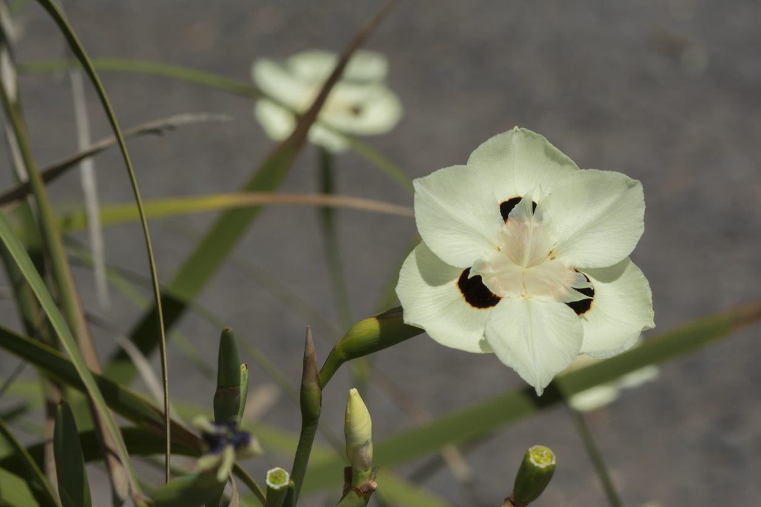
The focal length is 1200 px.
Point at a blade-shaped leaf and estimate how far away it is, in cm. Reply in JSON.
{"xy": [227, 204], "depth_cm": 34.1}
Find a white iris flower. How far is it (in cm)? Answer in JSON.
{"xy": [527, 258], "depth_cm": 24.3}
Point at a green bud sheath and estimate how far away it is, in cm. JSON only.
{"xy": [368, 339], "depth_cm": 22.7}
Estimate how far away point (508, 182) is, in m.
0.24
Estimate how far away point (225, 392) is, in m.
0.22
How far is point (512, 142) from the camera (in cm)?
23.8
